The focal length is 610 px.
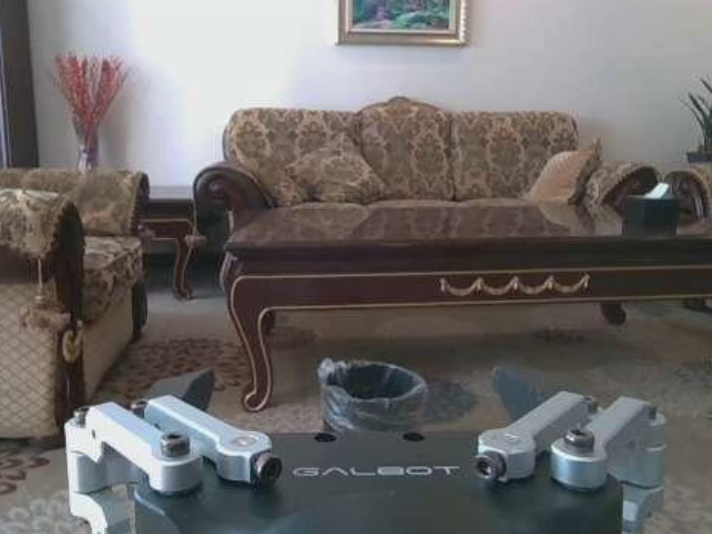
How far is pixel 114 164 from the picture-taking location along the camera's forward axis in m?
3.555

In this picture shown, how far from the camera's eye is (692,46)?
3.892m

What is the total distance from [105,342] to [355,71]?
240.3 centimetres

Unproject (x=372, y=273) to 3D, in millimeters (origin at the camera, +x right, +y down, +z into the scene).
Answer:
(45, 19, 1747)

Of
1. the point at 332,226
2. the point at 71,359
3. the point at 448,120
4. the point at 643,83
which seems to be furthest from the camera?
the point at 643,83

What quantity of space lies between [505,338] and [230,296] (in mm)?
1234

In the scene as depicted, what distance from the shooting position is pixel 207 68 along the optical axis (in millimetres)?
3519

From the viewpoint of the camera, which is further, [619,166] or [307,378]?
[619,166]

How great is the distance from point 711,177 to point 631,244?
1275 mm

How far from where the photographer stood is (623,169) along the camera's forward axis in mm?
3019

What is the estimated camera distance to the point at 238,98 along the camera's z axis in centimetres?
358.0

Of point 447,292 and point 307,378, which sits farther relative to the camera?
point 307,378

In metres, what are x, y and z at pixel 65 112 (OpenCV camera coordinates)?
(-1.722, -0.914, 3.455)

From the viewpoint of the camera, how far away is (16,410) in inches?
57.30

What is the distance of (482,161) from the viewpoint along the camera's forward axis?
349.8 cm

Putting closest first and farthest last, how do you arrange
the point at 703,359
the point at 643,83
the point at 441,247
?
1. the point at 441,247
2. the point at 703,359
3. the point at 643,83

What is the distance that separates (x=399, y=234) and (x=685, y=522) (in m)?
0.978

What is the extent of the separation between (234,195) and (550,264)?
1.527 m

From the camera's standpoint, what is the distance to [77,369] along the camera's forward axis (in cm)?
155.8

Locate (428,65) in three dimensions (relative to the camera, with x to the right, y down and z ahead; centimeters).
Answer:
(44.6, -124.2, 369.5)

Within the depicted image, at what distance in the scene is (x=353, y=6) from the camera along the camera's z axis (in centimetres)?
355.4

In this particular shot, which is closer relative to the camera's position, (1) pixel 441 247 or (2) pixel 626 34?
(1) pixel 441 247

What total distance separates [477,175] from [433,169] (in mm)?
258
